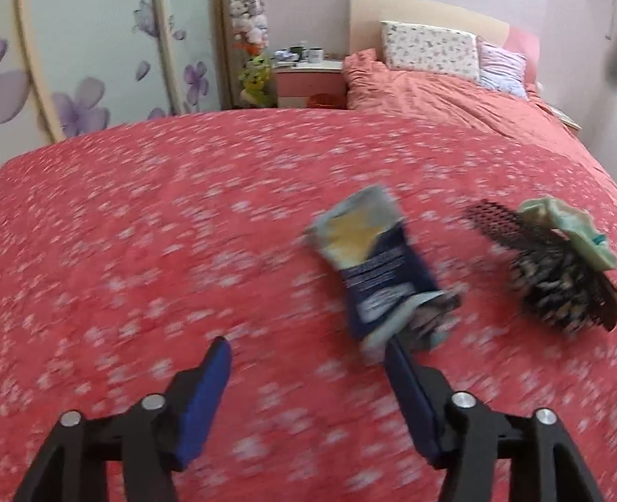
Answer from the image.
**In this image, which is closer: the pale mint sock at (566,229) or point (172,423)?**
point (172,423)

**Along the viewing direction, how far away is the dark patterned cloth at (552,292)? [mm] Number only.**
140

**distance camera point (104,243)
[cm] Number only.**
20.5

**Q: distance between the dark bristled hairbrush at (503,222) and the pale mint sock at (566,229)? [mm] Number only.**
48

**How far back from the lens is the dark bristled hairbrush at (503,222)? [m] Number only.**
0.173

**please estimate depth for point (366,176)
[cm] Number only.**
26.0

